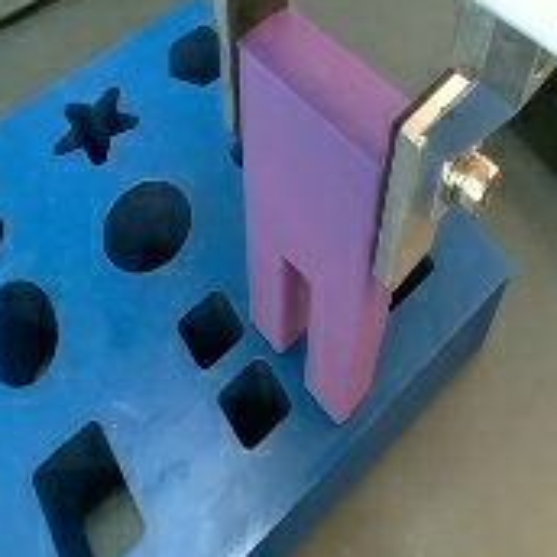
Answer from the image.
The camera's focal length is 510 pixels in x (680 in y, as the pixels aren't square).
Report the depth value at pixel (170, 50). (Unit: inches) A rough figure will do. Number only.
12
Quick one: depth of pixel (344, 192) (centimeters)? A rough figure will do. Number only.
13
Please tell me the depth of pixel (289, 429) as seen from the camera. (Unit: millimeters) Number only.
196
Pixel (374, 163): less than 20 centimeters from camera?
yes
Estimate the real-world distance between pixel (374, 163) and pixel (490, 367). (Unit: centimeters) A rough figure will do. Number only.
17
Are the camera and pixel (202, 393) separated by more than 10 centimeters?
yes
